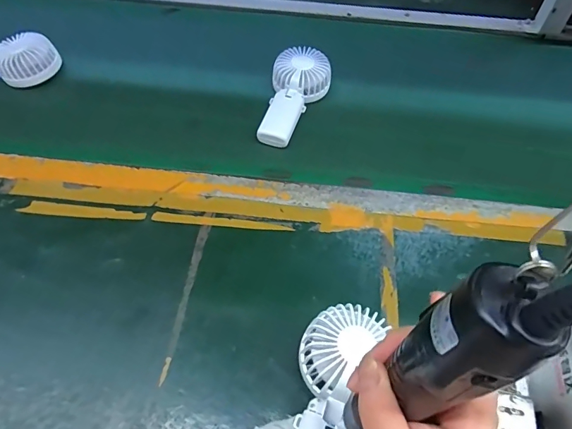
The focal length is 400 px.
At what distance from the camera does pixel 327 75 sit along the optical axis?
0.602 metres

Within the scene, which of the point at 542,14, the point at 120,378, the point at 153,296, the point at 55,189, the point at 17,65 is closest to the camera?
the point at 120,378

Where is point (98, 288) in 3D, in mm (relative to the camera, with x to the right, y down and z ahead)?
(-198, 78, 425)

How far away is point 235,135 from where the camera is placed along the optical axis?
55.6 cm

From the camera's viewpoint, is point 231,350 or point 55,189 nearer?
point 231,350

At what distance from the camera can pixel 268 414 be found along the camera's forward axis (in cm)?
36.1

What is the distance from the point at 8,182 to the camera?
1.634ft

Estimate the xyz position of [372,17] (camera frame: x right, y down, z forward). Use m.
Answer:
(0.158, -0.360, 0.739)

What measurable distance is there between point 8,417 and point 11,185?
0.272m

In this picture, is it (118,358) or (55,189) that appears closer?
(118,358)

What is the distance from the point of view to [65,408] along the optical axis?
1.189 feet

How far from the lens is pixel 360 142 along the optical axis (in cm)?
58.3

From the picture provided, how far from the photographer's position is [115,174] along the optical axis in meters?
0.515

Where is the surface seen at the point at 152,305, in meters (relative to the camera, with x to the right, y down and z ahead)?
(-0.139, 0.094, 0.419)

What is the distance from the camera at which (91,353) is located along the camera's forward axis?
1.278 feet

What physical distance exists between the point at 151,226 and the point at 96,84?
28.4 centimetres

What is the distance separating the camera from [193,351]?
394 millimetres

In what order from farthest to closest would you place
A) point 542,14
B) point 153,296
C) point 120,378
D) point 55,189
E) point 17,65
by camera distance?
point 542,14
point 17,65
point 55,189
point 153,296
point 120,378

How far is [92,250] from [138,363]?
0.460 feet

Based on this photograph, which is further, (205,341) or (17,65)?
(17,65)

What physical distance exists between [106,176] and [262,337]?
286 millimetres

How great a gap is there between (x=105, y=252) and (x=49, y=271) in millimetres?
58

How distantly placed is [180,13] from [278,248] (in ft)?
1.631
